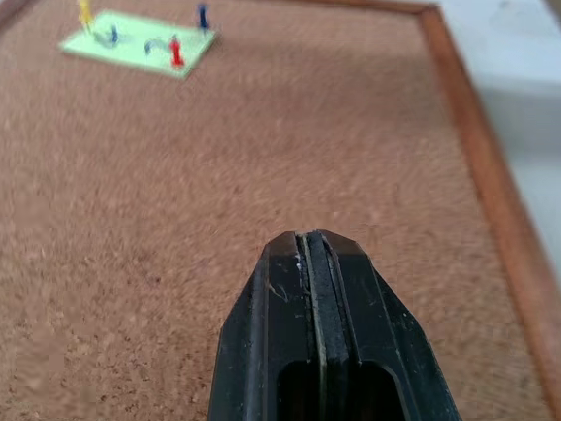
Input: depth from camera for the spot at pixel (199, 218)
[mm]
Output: 153 mm.
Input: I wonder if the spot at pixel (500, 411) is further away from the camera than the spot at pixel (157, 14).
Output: No.
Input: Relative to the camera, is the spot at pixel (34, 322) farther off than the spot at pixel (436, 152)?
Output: No.
